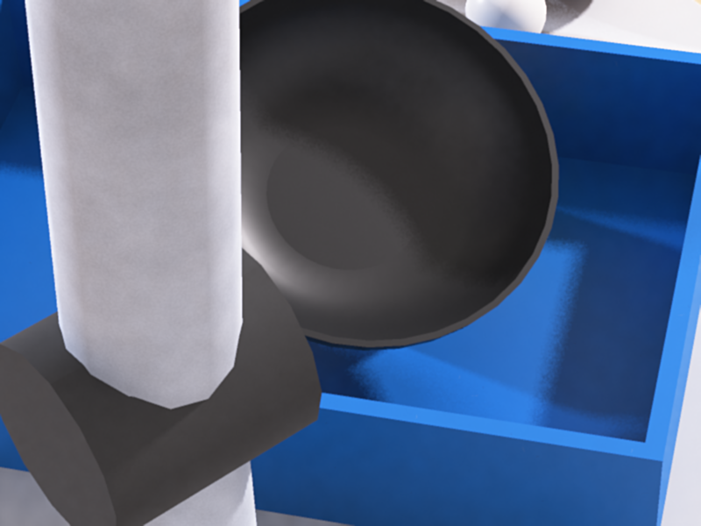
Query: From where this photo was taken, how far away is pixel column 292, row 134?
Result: approx. 107.1 cm
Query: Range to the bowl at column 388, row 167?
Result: approx. 107.4 cm
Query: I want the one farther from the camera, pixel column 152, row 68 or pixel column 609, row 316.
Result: pixel column 609, row 316
